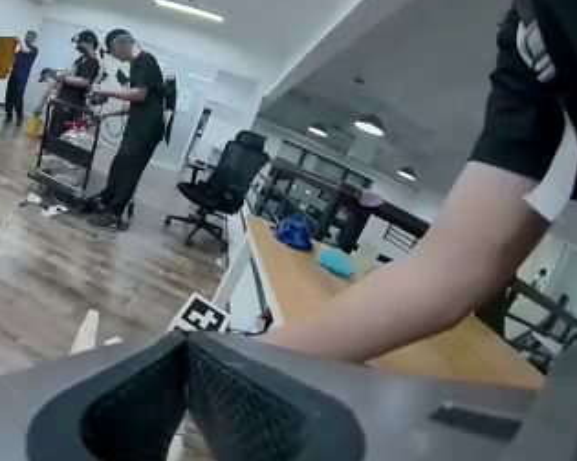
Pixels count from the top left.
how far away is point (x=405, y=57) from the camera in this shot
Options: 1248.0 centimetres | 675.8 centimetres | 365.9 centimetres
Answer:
365.9 centimetres
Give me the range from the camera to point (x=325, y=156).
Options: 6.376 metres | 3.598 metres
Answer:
6.376 metres
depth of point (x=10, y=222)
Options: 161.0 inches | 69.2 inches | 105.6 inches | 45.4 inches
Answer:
45.4 inches
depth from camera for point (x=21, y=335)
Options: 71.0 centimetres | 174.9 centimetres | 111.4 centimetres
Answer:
71.0 centimetres
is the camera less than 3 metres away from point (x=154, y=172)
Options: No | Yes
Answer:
No
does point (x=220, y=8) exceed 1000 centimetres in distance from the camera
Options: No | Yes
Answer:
No
